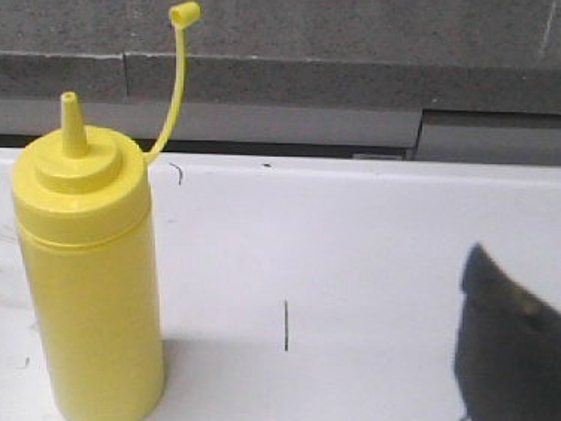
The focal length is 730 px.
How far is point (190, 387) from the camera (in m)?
0.419
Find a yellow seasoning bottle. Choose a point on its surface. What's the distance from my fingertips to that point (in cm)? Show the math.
Where the fingertips would meet: at (219, 335), depth ≈ 11.7 cm
Yellow seasoning bottle: at (79, 176), depth ≈ 30.5 cm
Forward = object depth − fingertip depth = 30.5 − 11.7 = 18.8 cm
Right of the fingertips ≈ -5.3 cm
Down from the fingertips ≈ -1.4 cm
Distance = √(forward² + right² + down²) = √(18.8² + (-5.3)² + (-1.4)²) = 19.6 cm
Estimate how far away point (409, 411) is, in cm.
40.7
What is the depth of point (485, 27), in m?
0.555
